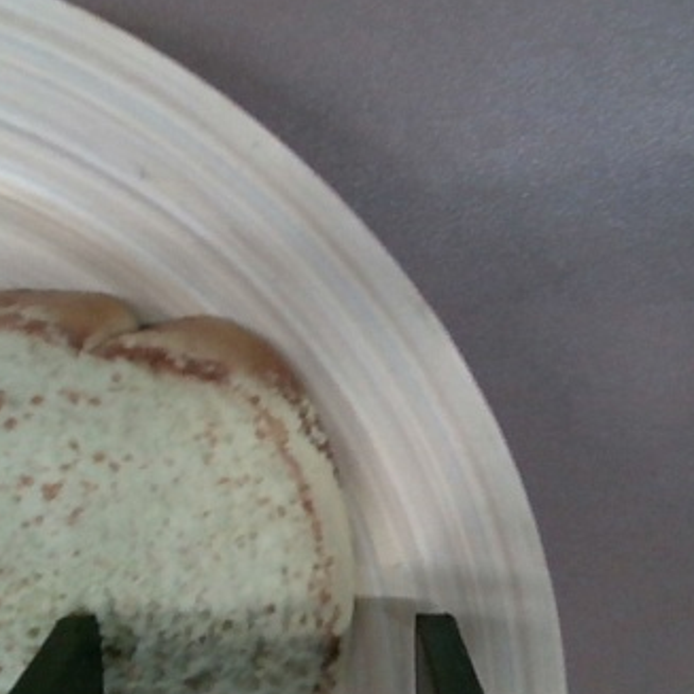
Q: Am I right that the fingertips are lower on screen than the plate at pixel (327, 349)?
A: yes
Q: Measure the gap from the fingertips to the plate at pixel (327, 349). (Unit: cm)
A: 6.3
